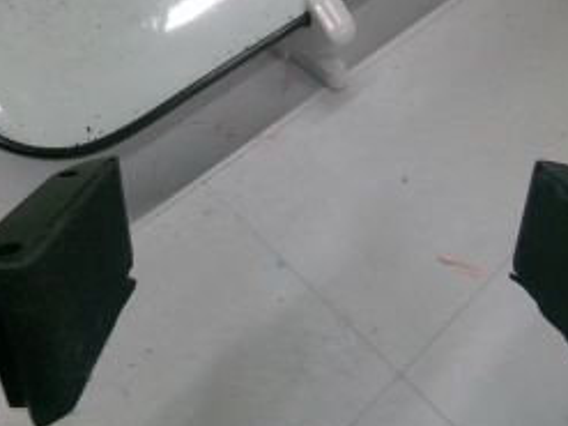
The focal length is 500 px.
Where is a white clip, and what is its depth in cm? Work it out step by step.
Location: (313, 47)
Edges: (310, 73), (343, 0)
Size in the image = √((343 - 310)² + (73 - 0)²) = 80 px
Physical size ≈ 3.2 cm
Distance = focal length × physical size / size in the image = 500 × 3.2 / 80 = 20.0 cm
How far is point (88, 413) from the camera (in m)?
0.139
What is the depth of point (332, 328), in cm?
15.2
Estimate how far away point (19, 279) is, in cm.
6.7
